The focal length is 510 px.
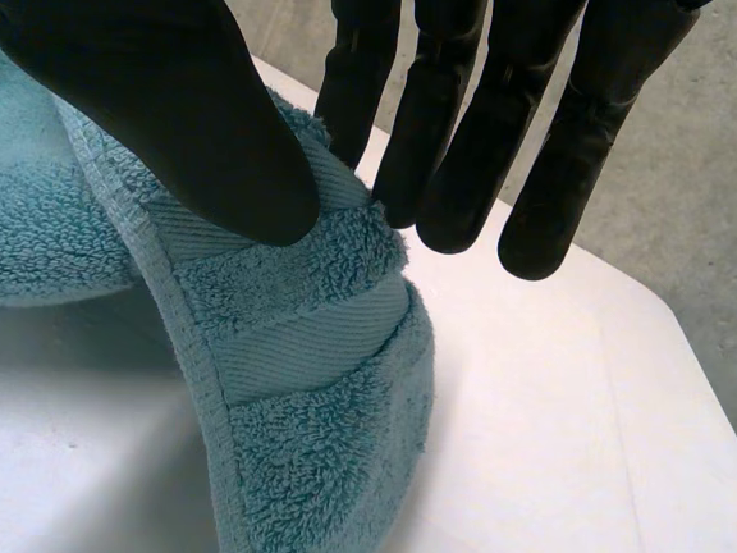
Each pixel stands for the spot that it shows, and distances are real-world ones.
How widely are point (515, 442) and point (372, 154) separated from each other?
1.377 feet

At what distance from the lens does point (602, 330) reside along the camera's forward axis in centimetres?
45.6

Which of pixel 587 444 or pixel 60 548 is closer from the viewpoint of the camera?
pixel 60 548

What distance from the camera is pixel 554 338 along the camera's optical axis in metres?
0.396

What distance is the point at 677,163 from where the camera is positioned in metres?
0.590

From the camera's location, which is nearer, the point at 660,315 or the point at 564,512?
the point at 564,512

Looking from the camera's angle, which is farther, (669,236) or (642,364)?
(669,236)

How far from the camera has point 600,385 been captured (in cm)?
36.2

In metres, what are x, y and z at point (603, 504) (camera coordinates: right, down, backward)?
(0.121, 0.118, -0.259)

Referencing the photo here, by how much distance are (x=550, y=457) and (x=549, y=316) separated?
17.9 cm

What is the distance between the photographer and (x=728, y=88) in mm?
545

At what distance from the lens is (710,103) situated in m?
0.555

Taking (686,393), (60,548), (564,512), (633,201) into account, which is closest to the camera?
(60,548)

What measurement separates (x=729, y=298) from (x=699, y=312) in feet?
0.128

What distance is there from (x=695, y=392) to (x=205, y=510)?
43.7cm

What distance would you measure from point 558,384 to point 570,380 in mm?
16

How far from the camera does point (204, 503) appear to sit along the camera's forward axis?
0.168 meters

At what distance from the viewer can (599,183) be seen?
0.635m

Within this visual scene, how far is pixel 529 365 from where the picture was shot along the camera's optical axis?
0.341 metres

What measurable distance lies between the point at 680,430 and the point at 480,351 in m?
0.172

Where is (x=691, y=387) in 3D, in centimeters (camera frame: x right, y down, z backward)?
(28.7, 9.8, -44.2)

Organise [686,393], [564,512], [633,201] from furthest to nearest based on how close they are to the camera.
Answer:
[633,201] > [686,393] > [564,512]

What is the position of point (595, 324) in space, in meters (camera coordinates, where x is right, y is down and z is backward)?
(0.209, 0.044, -0.462)
